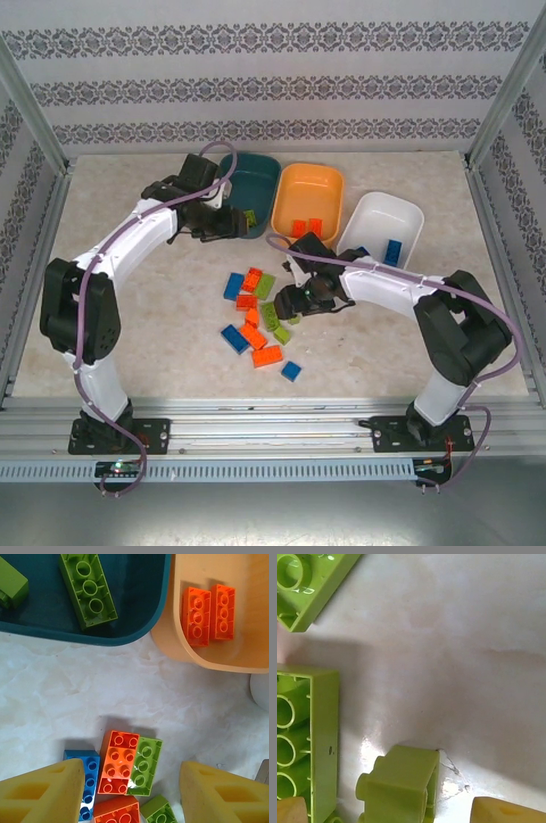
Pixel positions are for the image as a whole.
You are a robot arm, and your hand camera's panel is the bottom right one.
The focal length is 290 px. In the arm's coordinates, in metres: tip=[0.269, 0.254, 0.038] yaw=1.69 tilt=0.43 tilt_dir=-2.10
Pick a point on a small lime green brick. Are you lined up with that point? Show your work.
Small lime green brick: pixel (398, 801)
Going straight down, the gripper lands at: (388, 811)
Error right in the picture ~ 0.005 m
Error up in the picture ~ 0.005 m
Picture right, in the arm's axes = (cos(yaw), sin(yaw)) = (cos(1.69), sin(1.69)) = (-0.119, 0.993)
Picture up, in the arm's axes = (-sin(yaw), cos(yaw)) = (-0.993, -0.119)
Move = error right * picture right + error up * picture up = 0.005 * (-0.119, 0.993) + 0.005 * (-0.993, -0.119) = (-0.006, 0.004) m
Target = tip + move = (0.269, 0.254) + (-0.006, 0.004) = (0.263, 0.258) m
Distance to move = sqrt((-0.006)**2 + 0.004**2) = 0.007 m
Lined up (within 0.02 m)? 0.007 < 0.02, so yes
